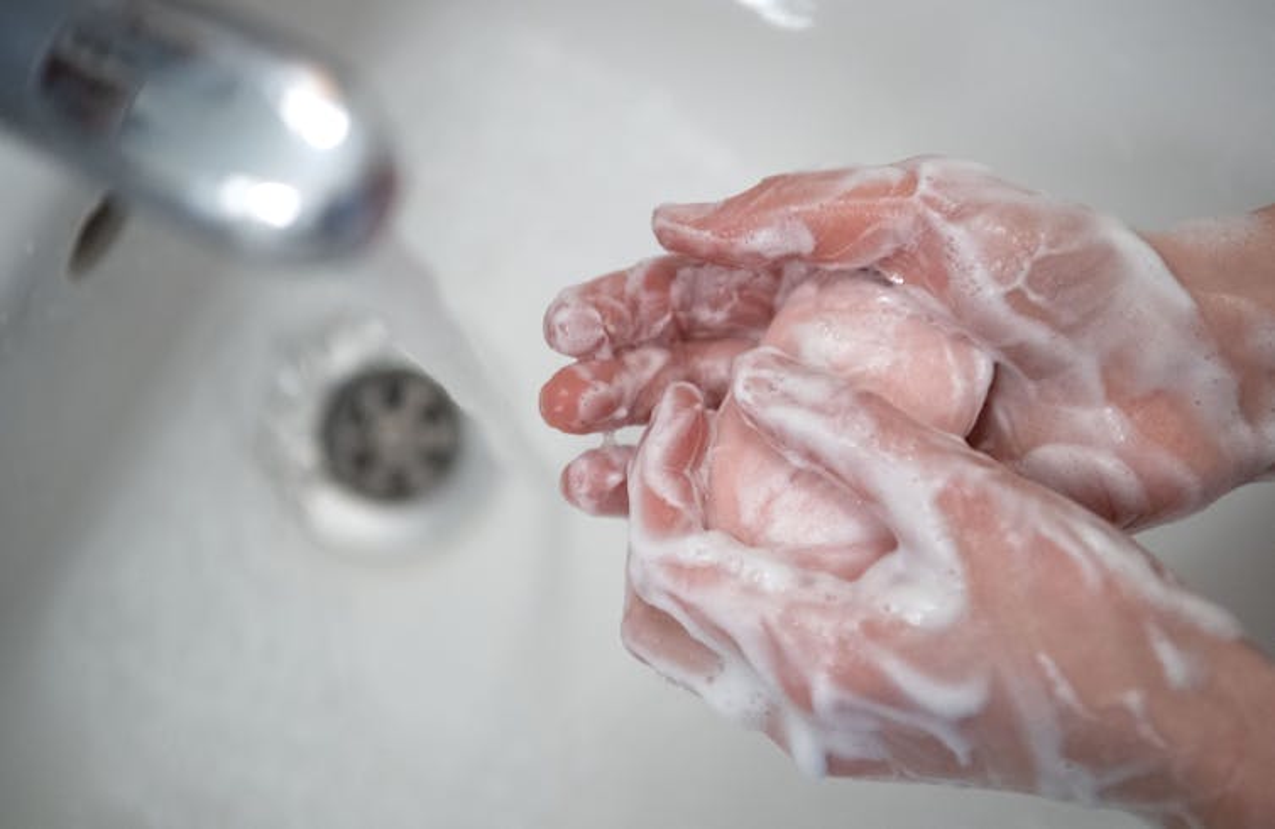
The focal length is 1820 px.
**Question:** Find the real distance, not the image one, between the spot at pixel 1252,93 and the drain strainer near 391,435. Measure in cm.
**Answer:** A string stretched from the spot at pixel 1252,93 to the drain strainer near 391,435 would measure 28.1 centimetres.

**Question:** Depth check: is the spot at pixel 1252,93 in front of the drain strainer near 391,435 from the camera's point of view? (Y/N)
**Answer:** Y

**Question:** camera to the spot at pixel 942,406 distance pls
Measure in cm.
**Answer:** Looking through the camera, the spot at pixel 942,406 is about 46.4 centimetres away.

